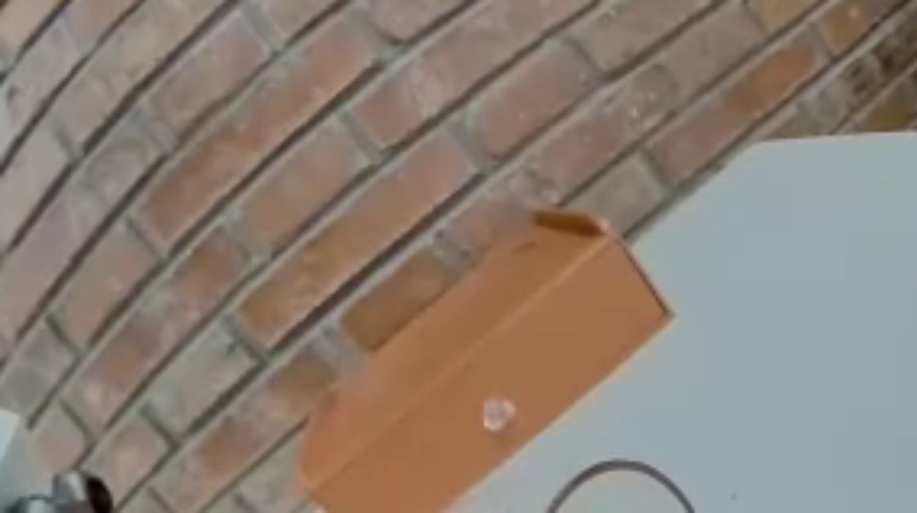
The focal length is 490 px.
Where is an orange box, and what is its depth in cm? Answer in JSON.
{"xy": [489, 359], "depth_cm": 27.5}
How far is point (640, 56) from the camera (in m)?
0.387
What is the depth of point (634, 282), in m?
0.280
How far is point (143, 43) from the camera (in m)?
0.306
